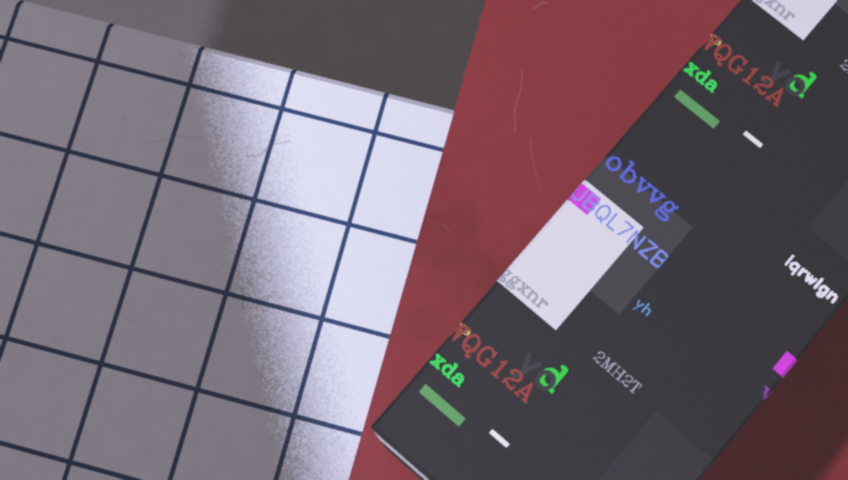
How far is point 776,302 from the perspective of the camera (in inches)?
12.26

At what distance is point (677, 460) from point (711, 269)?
0.045 m

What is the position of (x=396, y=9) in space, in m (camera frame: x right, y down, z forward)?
(-0.027, -0.230, 1.351)

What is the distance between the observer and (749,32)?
325 mm

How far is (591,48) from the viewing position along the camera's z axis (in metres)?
0.428

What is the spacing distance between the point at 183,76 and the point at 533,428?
0.606 feet

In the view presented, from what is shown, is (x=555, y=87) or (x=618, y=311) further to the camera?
(x=555, y=87)

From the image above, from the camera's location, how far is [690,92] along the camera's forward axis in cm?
32.2

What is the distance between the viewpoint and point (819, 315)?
311 millimetres

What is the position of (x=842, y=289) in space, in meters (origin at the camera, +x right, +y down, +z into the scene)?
(0.096, 0.011, 0.312)

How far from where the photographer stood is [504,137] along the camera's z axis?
42.2 cm

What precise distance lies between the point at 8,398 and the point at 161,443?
0.160ft

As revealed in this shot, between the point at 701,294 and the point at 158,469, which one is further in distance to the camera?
the point at 158,469

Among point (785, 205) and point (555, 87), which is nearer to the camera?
point (785, 205)

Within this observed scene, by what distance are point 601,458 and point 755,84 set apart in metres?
0.096

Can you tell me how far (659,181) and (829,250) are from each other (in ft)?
0.138

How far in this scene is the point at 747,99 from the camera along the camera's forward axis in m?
0.322

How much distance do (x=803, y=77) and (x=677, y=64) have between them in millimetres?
106

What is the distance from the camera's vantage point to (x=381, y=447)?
403 mm

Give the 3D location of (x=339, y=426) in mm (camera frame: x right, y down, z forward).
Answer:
(-25, 56, 406)

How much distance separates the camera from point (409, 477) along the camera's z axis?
1.316 feet
